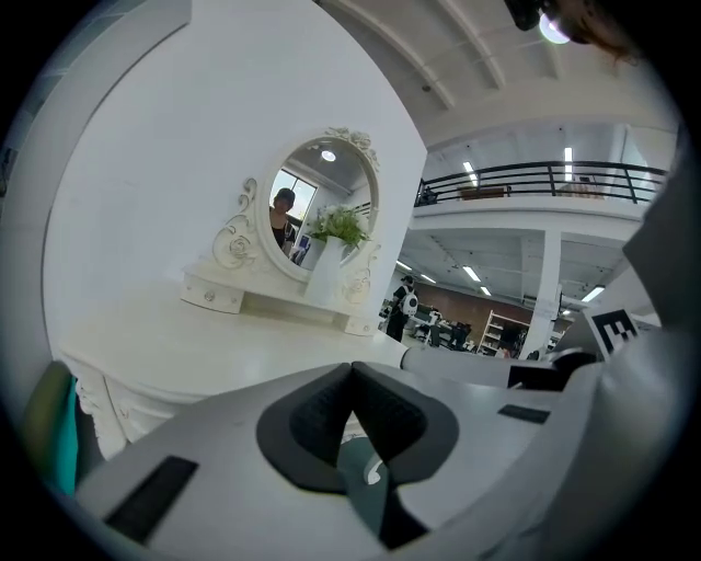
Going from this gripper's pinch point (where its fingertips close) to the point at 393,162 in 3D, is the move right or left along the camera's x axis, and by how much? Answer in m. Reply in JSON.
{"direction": "right", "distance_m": 0.230}

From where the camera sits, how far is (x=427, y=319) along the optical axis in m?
5.080

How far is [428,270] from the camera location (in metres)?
5.126

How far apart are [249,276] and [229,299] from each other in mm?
132

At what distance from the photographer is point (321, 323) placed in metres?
0.627

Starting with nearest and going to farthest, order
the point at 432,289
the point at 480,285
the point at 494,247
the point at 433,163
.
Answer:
the point at 494,247 → the point at 433,163 → the point at 480,285 → the point at 432,289

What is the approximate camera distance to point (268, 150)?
18.02 inches

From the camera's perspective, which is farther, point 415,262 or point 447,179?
point 415,262

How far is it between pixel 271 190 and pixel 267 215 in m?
0.089

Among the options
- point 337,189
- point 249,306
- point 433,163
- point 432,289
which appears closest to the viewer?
point 249,306

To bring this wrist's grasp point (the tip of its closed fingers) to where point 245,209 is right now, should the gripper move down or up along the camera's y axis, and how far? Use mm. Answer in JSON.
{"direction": "up", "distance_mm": 269}

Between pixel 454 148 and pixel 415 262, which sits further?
pixel 415 262

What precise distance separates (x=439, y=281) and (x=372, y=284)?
5355 millimetres

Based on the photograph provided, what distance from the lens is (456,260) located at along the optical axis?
14.222ft

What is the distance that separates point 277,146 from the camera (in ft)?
1.535

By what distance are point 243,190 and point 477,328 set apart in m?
6.683

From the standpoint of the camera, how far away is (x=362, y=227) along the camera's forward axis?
53.3 centimetres

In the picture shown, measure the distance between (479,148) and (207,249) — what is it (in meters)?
4.932

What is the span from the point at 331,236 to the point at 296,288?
233mm

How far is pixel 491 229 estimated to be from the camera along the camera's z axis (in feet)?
6.278

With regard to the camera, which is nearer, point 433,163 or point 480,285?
point 433,163

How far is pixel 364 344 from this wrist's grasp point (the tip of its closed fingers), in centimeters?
50.3

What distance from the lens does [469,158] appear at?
9.676ft

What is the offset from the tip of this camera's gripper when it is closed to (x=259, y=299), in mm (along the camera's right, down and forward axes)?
(-304, 24, 399)

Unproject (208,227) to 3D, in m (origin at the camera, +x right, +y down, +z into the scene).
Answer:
(-0.433, -0.153, 0.413)

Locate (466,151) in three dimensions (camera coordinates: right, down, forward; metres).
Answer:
(2.797, -2.965, 2.864)

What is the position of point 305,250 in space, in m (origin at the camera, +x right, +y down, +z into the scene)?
(-0.166, -0.101, 0.620)
